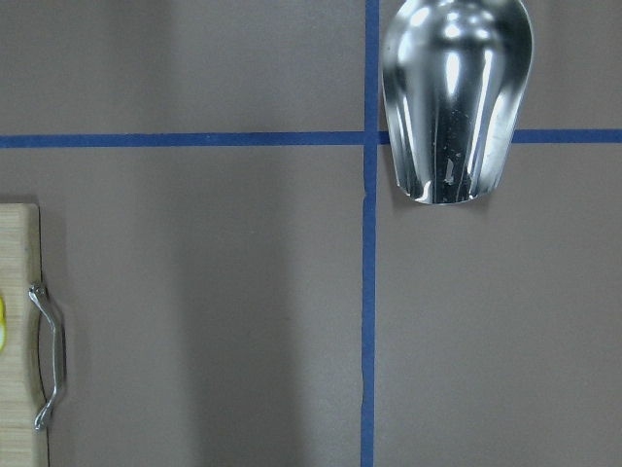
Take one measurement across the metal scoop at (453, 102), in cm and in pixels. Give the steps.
True span ≈ 9.2 cm
Endpoints: (383, 102), (522, 102)
Span in the image = 522 − 383 = 139 px
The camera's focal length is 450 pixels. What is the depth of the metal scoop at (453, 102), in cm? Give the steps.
Depth = focal length × true span / span in the image = 450 × 9.2 / 139 = 29.8 cm
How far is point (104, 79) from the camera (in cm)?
34.6
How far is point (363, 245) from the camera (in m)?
0.34
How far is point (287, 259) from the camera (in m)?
0.35
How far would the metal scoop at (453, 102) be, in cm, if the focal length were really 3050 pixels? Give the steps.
Depth = focal length × true span / span in the image = 3050 × 9.2 / 139 = 201.9 cm
